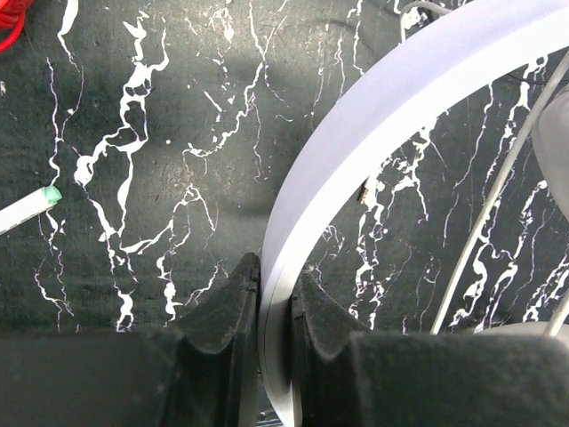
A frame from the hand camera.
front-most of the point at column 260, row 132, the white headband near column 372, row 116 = the white headband near column 372, row 116
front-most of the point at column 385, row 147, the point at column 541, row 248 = the point at column 385, row 147
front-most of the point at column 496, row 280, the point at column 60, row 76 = the point at column 60, row 76
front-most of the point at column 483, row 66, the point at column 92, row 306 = the point at column 483, row 66
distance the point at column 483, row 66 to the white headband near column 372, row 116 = 2.2 cm
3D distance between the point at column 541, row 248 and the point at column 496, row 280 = 6.2 cm
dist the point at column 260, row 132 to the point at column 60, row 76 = 13.0 cm
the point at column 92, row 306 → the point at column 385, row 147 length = 27.9 cm
